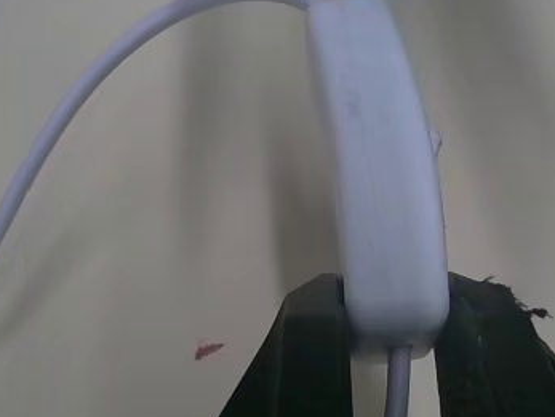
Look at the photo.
- Ranking the surface at (509,227) and the surface at (330,413) by distance from the camera, which comes out farther?
= surface at (509,227)
- Of the surface at (239,406) and the surface at (176,254), which one is farther from the camera?
= surface at (176,254)
- Estimate depth: the surface at (250,234). Use centimetres. A rough figure will do. Leave out the unit.
= 16
- camera to the surface at (445,374) distance pls
Use centimetres. A rough figure will do. Leave out the unit.
= 8
- camera to the surface at (487,234) distance pls
Use centimetres. A rough figure will do. Leave out the unit.
= 15
